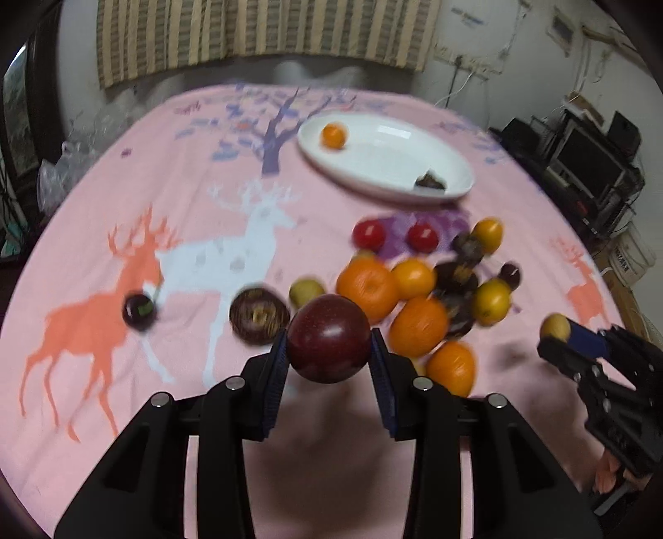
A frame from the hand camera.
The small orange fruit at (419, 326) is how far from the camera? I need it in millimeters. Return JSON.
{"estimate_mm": 150}
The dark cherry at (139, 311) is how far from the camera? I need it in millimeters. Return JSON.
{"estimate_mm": 144}
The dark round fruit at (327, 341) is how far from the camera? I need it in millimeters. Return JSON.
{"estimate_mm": 95}
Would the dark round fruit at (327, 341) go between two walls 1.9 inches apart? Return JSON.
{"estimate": true}
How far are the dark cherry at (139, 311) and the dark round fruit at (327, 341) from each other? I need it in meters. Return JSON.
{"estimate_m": 0.143}
